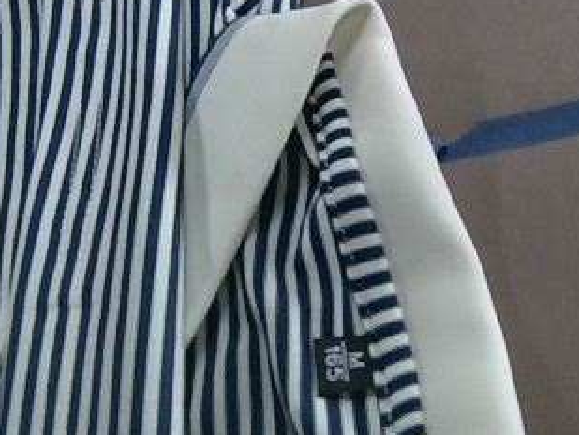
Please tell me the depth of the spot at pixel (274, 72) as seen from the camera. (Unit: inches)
8.4 in
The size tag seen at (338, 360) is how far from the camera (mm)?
191 mm
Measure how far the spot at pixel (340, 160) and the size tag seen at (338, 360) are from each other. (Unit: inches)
1.8 in
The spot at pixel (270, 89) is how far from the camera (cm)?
21.4 cm
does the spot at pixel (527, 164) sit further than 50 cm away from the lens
no
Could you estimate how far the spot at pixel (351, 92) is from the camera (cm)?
20.7 cm
